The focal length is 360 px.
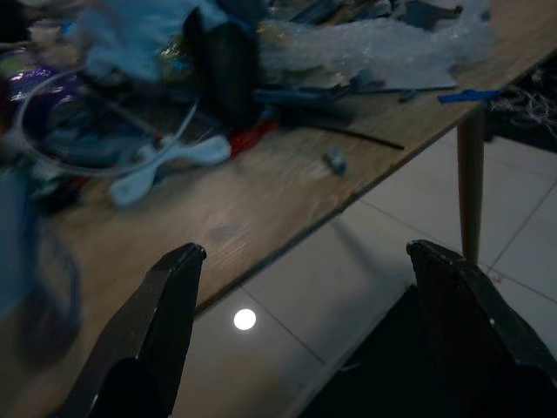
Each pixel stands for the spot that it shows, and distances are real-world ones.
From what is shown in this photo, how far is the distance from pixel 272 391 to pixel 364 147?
0.758m

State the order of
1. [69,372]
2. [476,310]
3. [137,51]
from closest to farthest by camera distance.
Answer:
[476,310] < [69,372] < [137,51]

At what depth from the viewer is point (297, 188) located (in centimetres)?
26.0

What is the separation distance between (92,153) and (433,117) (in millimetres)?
304

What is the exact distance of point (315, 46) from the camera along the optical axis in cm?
32.1

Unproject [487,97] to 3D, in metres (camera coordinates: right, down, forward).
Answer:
(0.199, -0.106, 0.339)

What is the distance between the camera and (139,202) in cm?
26.7

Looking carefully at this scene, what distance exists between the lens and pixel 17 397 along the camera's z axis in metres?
0.168

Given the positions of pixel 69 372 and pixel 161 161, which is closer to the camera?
pixel 69 372

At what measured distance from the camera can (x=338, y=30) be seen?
32.6 cm

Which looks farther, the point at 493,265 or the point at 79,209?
the point at 493,265

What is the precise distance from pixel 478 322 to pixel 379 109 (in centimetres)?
29.4

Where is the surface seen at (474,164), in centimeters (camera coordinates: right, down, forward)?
(39.7, -8.8, 72.2)

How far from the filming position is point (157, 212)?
0.256 meters

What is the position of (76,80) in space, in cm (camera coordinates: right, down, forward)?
(-20.2, -12.5, 34.5)

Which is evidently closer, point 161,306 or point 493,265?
point 161,306

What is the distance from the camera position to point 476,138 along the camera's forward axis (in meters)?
0.686

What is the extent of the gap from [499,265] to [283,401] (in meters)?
0.739

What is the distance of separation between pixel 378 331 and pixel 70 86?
2.862ft

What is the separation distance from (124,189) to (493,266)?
3.593 feet

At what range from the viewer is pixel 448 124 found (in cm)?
30.8

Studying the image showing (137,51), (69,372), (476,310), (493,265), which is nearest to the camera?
(476,310)

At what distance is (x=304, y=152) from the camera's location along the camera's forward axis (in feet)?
0.967
